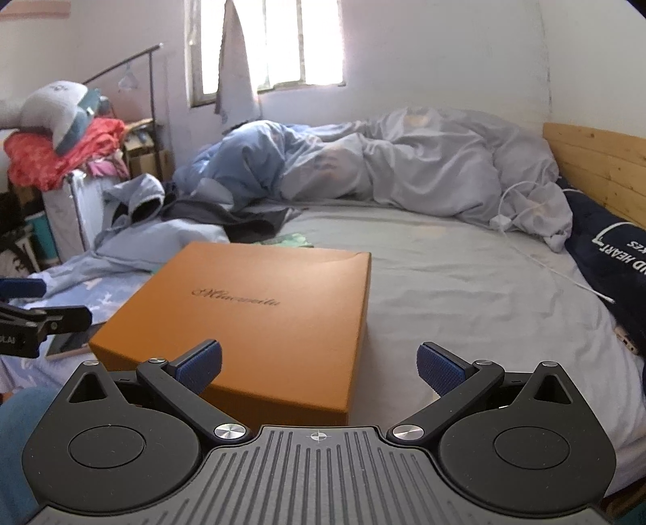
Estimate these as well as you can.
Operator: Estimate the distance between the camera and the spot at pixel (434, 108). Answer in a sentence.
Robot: It's roughly 109.3 centimetres from the lens.
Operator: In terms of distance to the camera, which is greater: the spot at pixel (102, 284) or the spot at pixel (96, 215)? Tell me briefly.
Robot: Probably the spot at pixel (96, 215).
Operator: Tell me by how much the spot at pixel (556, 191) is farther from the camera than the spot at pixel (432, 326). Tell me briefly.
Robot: 31.5 centimetres, approximately.
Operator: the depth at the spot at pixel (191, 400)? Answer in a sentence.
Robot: It's 6.6 centimetres away.
